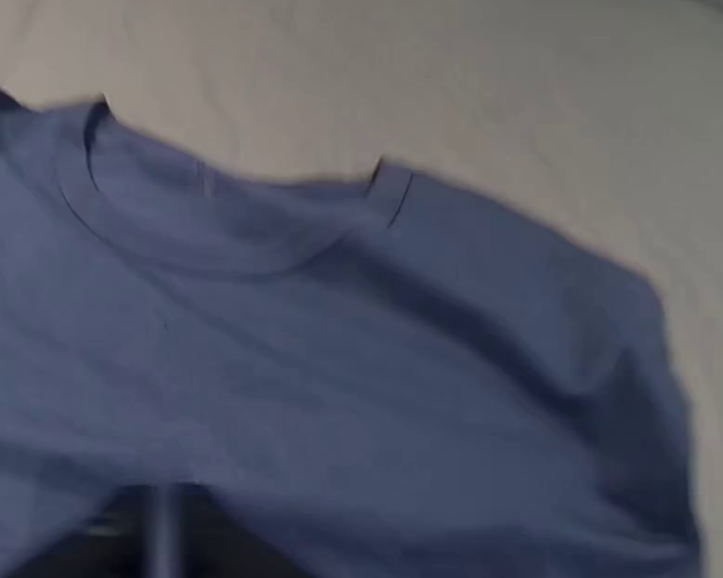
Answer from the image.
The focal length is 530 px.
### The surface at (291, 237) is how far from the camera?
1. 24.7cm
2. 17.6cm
1. 24.7cm

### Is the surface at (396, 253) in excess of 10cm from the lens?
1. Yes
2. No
1. Yes

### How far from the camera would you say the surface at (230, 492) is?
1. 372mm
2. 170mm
2. 170mm

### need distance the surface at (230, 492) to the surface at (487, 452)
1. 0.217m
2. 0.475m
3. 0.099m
3. 0.099m

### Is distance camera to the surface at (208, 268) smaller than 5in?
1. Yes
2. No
2. No

